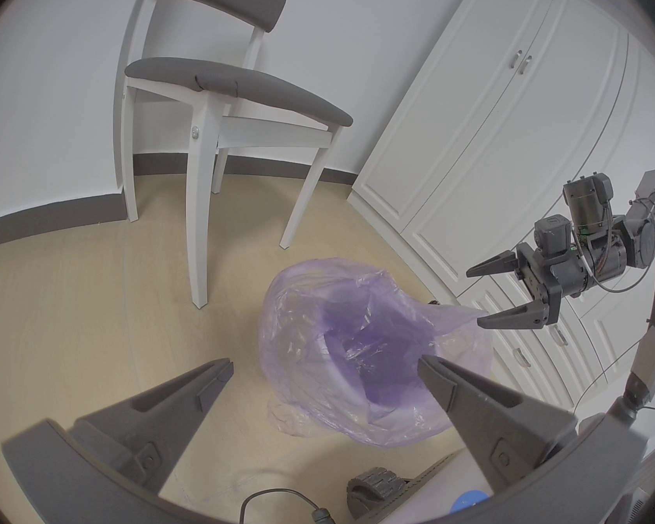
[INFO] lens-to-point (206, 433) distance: 25.0 cm
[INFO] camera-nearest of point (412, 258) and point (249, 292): point (249, 292)
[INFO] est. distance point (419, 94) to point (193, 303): 118.9 cm
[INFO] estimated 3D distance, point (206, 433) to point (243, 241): 51.4 cm
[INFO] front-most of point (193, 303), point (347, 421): point (347, 421)
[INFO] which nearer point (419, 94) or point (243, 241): point (243, 241)
